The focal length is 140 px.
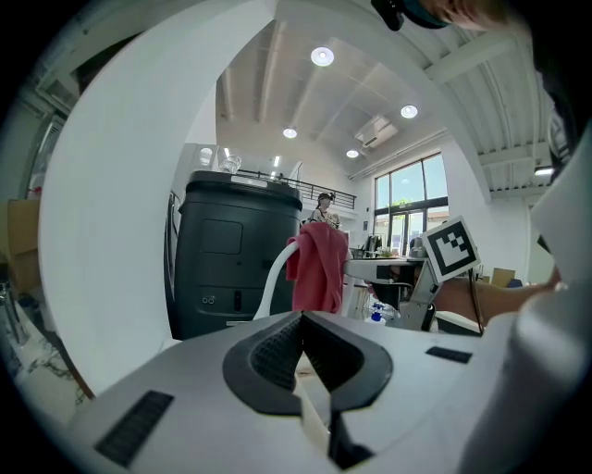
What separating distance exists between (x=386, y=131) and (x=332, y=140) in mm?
2050

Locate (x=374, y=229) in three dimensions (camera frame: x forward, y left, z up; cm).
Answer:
(558.6, -326.1, 49.0)

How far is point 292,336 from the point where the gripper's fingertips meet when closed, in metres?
0.03

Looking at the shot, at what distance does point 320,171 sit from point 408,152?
3.44 meters

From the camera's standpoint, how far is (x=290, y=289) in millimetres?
608

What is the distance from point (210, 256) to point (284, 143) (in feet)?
19.16

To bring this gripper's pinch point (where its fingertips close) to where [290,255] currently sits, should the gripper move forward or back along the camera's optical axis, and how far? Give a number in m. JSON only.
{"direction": "forward", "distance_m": 0.126}

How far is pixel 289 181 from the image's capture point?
5.46 m

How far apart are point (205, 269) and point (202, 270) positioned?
0.01 metres

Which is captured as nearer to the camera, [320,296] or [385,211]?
[320,296]

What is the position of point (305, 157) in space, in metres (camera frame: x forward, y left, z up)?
(5.192, -0.292, 3.368)

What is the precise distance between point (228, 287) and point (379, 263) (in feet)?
1.68

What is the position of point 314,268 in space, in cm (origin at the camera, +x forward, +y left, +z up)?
(23.5, -2.8, -4.7)

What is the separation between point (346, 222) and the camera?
21.157 ft

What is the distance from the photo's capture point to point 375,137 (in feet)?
11.63

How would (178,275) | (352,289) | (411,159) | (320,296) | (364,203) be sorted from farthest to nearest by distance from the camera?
(364,203), (411,159), (178,275), (352,289), (320,296)

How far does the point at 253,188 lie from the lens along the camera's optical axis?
46.8cm

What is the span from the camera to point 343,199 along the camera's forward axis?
603.0 cm

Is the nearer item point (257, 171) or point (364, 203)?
point (257, 171)

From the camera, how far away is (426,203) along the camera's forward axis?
3.47 metres

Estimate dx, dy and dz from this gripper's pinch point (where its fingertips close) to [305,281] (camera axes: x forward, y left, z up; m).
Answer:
(0.126, -0.004, -0.019)

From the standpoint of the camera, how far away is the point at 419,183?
3695 mm

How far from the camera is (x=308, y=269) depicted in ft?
0.77

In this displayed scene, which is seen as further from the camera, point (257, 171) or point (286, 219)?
point (257, 171)

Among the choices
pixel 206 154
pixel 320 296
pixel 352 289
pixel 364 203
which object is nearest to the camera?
pixel 320 296

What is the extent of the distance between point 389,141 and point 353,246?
4.54 metres

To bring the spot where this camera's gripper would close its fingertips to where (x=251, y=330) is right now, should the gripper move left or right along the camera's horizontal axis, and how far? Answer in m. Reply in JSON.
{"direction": "left", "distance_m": 0.036}
